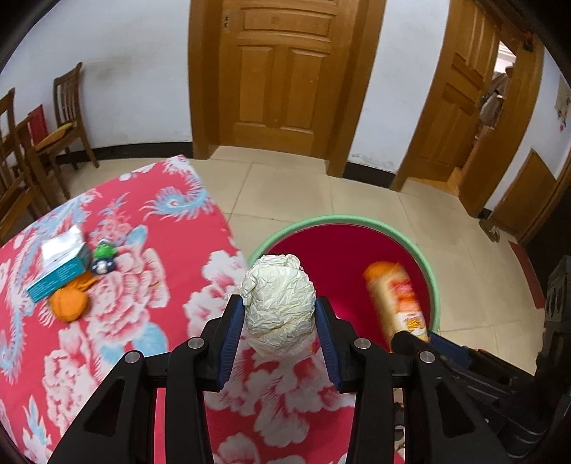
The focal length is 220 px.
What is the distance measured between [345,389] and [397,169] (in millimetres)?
1499

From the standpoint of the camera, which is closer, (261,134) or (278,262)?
(278,262)

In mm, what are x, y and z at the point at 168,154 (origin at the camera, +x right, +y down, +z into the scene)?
(-792, -635, 1327)

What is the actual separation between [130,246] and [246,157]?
4.310ft

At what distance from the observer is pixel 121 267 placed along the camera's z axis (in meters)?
0.190

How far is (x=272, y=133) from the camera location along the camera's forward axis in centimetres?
137.4

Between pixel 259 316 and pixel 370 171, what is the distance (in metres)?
1.406

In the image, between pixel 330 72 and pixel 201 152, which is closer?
pixel 330 72

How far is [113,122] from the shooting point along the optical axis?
108.8 centimetres

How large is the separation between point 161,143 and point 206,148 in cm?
35.5

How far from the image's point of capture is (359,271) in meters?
0.360

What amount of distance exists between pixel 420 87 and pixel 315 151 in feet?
2.831

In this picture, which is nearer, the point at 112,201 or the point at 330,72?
the point at 112,201

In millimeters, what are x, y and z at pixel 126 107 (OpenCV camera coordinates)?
(-1065, -942, 1021)

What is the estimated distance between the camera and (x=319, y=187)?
4.119ft

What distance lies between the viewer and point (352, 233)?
0.317 meters

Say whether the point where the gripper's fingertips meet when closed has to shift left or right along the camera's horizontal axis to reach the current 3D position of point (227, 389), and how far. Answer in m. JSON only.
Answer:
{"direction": "left", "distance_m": 0.040}

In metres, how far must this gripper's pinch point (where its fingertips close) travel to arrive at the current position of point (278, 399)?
0.083

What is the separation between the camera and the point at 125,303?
0.546ft

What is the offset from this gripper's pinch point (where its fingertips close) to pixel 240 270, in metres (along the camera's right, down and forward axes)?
(-0.038, -0.010, 0.076)

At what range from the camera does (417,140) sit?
1.048 meters

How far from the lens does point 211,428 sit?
11.4 centimetres

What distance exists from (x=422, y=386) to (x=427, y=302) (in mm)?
237

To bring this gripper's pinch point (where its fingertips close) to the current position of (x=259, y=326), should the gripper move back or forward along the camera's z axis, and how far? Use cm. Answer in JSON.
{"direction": "back", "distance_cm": 2.2}

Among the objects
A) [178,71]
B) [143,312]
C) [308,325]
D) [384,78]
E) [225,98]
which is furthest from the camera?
[225,98]

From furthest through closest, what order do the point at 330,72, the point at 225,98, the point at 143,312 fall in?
the point at 225,98 → the point at 330,72 → the point at 143,312

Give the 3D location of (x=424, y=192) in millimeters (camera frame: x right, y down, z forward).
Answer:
(1130, -404, 1432)
